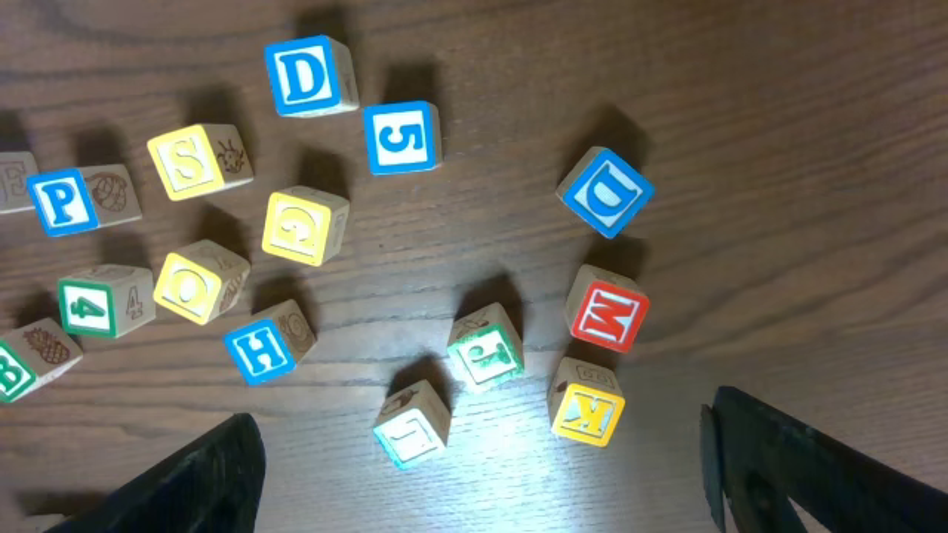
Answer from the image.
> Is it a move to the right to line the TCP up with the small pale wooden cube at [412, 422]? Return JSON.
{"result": false}
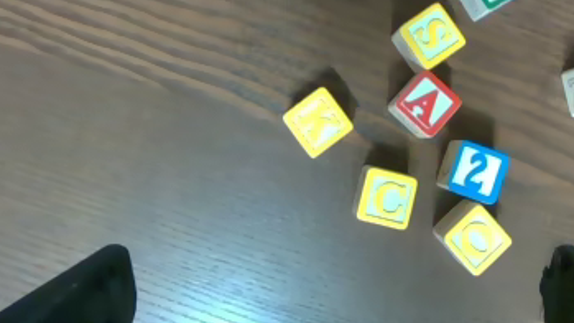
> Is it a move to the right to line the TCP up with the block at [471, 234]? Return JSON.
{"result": true}
